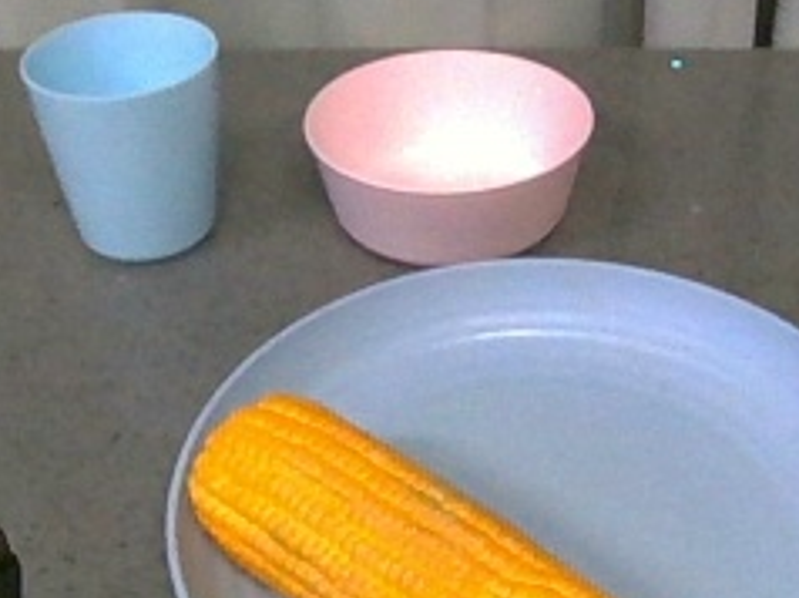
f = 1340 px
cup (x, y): column 125, row 132
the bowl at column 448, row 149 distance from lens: 61 centimeters.
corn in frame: Yes.
